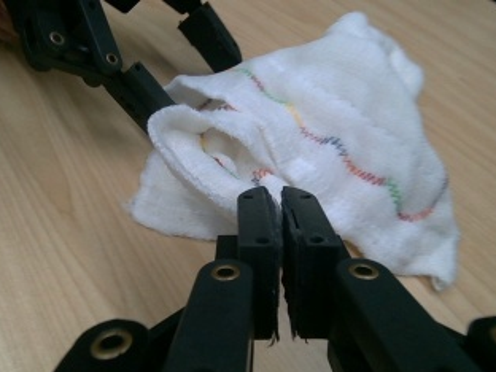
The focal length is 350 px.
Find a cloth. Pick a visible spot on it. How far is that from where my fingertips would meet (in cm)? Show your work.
Where the fingertips would meet: at (272, 217), depth ~ 11.2 cm
Cloth: at (339, 120), depth ~ 16.6 cm
Forward = object depth - fingertip depth = 16.6 - 11.2 = 5.4 cm
Right of the fingertips ~ 3.6 cm
Down from the fingertips ~ -4.3 cm
Distance = sqrt(forward**2 + right**2 + down**2) = sqrt(5.4**2 + 3.6**2 + (-4.3)**2) = 7.8 cm
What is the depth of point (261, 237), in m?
0.079
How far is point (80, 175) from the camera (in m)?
0.167
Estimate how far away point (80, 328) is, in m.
0.128
